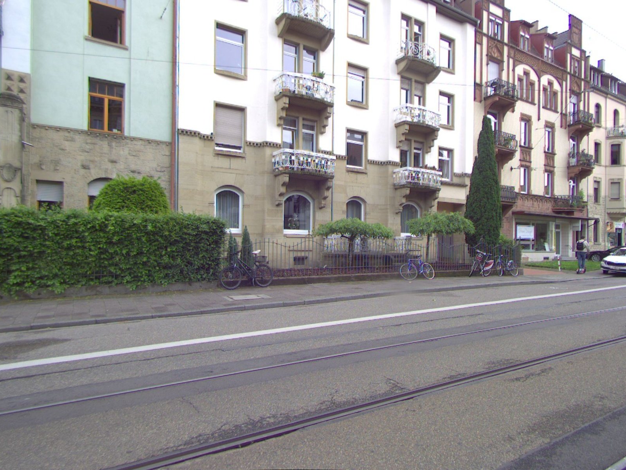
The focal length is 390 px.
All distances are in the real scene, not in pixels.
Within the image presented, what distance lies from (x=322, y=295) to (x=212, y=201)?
30.6 ft

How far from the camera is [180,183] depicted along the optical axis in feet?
52.7

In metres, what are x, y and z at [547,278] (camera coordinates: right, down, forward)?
(10.27, 1.84, 17.25)

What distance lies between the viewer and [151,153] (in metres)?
15.6

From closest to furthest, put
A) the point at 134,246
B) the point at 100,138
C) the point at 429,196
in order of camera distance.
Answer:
the point at 134,246, the point at 100,138, the point at 429,196

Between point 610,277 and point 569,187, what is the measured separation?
20998 millimetres

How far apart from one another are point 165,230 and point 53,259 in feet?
8.60

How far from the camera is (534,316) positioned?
7.90 m

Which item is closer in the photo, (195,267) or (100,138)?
(195,267)

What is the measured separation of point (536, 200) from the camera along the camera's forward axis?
31.5m

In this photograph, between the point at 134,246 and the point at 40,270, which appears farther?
the point at 134,246

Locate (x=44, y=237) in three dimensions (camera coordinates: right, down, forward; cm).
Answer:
(-627, 5, 878)

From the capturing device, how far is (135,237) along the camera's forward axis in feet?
32.2

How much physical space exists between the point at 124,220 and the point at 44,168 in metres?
6.65

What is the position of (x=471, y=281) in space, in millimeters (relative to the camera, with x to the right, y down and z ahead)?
(5593, 1600, 13841)

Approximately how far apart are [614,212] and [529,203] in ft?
43.4

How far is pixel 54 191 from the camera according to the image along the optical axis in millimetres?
13960

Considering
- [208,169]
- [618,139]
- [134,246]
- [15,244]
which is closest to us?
[15,244]

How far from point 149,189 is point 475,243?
14894mm

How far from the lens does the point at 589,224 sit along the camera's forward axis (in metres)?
37.1

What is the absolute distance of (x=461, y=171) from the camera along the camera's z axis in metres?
26.1

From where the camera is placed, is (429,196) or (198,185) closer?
(198,185)

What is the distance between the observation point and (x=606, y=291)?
12.3 m
